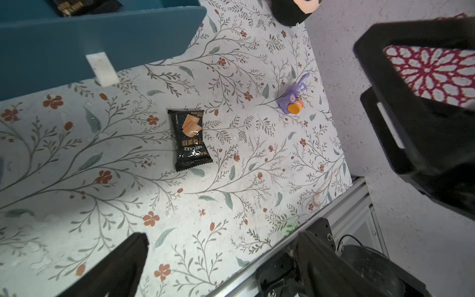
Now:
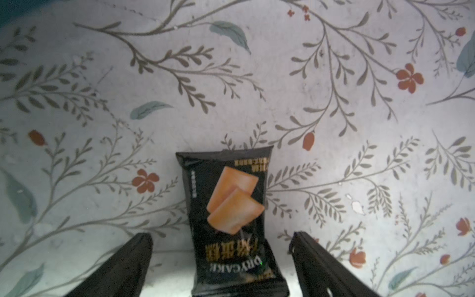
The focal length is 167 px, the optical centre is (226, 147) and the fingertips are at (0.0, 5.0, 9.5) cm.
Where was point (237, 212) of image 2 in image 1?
[193, 129]
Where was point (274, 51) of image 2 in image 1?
[202, 79]
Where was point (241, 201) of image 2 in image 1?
[194, 125]
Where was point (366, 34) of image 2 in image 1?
[233, 79]
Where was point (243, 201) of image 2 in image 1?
[195, 125]
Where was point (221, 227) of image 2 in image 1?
[187, 134]
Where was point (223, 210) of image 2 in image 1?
[188, 128]
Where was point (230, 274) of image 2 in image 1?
[191, 151]
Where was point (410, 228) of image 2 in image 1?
[254, 147]
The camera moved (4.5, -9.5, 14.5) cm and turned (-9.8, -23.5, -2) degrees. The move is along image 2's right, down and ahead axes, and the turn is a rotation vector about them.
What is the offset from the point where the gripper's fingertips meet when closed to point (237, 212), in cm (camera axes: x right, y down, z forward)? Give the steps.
In image 1: (193, 129)
Lens distortion: small
Corrected for the turn = (193, 129) rotated by (9.8, 23.5, 2) degrees = (264, 99)
Disparity in y = 99 − 212 = -113 px
Pixels from centre = 99 − 147 = -48 px
Depth = (focal length × move down − pixels from centre × move ahead) ÷ disparity = (167 × (-9.5) − (-48) × 14.5) ÷ (-113) = (-1586.5 − (-696)) ÷ (-113) = -890.5 ÷ (-113) = 7.9 cm
Right of the camera ≈ 0.5 cm
Down from the camera ≈ 2.9 cm
From the fingertips = (right, down, depth) − fingertips = (0.5, 2.9, 7.9) − (0.0, 5.0, 9.5) = (0.5, -2.1, -1.6) cm
Between the fingers? no
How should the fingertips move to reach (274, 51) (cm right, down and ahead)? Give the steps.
In image 1: (202, 79)
Lens distortion: small, but non-square pixels can throw off triangulation
Estimated depth ≈ 10.0 cm
Right of the camera ≈ 2.9 cm
Down from the camera ≈ -5.4 cm
From the fingertips = (right, down, depth) − fingertips = (2.9, -5.4, 10.0) − (0.0, 5.0, 9.5) = (2.9, -10.4, 0.5) cm
Between the fingers? no
